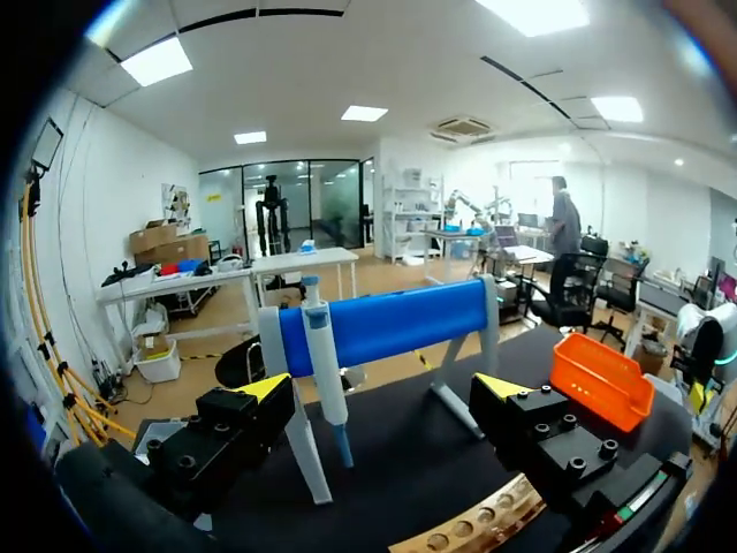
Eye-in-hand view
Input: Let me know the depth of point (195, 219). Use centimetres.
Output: 404
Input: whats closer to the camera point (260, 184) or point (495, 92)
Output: point (495, 92)
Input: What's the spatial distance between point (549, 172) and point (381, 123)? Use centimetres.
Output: 381
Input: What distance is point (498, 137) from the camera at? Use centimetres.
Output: 349
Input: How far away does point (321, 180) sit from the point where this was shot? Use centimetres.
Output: 532
